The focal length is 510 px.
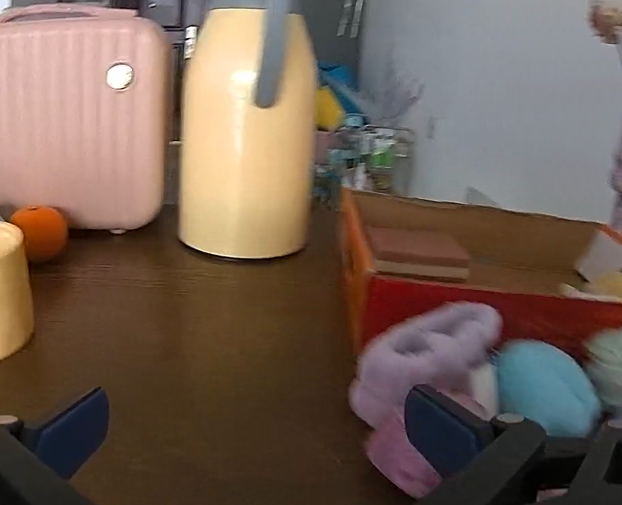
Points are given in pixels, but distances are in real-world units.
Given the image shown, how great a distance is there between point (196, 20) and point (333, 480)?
4670 millimetres

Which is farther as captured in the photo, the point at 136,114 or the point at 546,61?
the point at 546,61

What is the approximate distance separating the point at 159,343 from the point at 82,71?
0.933 feet

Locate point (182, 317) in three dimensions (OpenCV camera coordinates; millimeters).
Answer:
(-101, 51, 393)

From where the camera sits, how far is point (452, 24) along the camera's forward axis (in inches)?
69.18

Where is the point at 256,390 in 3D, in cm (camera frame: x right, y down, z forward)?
(-3.4, 8.9, 32.0)

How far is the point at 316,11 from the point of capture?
282.8 cm

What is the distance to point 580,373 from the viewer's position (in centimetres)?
31.7

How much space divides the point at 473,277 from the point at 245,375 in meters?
0.29

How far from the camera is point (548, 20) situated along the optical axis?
1.19m

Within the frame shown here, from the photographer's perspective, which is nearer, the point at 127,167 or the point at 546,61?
the point at 127,167

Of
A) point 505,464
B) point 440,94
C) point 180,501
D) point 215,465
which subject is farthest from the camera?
point 440,94

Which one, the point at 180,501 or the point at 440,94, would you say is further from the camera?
the point at 440,94

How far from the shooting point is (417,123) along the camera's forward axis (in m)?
2.12

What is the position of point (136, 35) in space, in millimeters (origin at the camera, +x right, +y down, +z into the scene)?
(-166, -215, 446)

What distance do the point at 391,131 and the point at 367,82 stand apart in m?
0.86

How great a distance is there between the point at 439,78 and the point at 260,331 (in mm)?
1773

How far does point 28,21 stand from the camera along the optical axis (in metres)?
0.42

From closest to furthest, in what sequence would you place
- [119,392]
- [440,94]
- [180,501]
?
[180,501]
[119,392]
[440,94]

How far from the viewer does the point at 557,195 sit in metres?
1.20

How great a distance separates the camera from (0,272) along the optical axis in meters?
0.29

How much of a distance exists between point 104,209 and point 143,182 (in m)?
0.05

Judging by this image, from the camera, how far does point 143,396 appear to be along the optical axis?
0.976 ft
